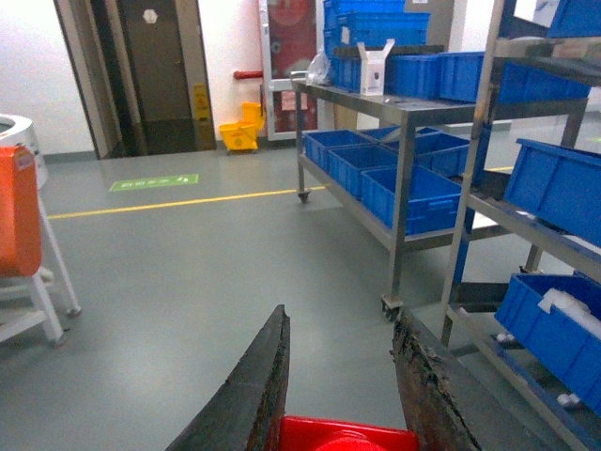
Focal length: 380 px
Query: When you look at this photo, can you tell me which of the two, the surface at 547,415 or the surface at 225,417, is positioned farther away from the camera that took it?
Result: The surface at 547,415
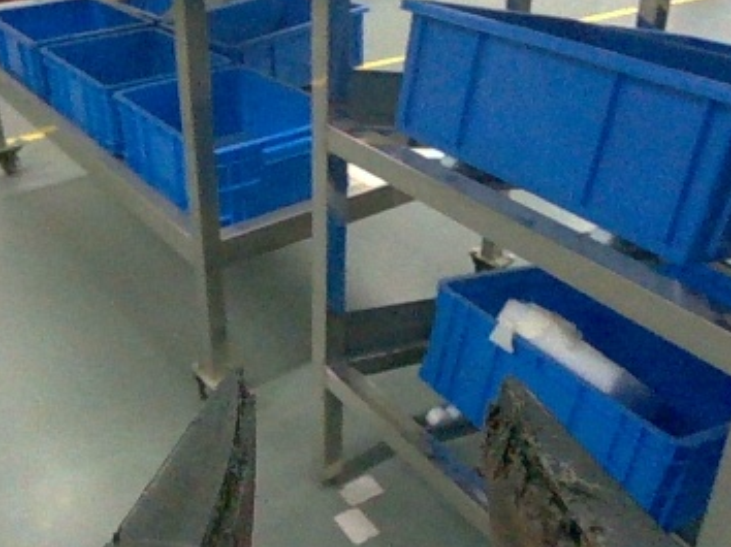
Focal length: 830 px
Query: When you look at this photo, can you tell me which of the two, the surface at 219,246 or the surface at 544,424, is positioned farther away from the camera that took it?
Result: The surface at 219,246
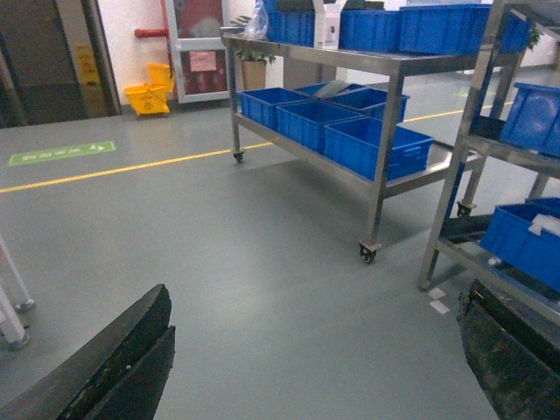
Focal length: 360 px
Query: When you look at this photo, can you tell me which of the two, the surface at 395,145 or the surface at 485,376, is positioned farther away from the camera that took it?
Result: The surface at 395,145
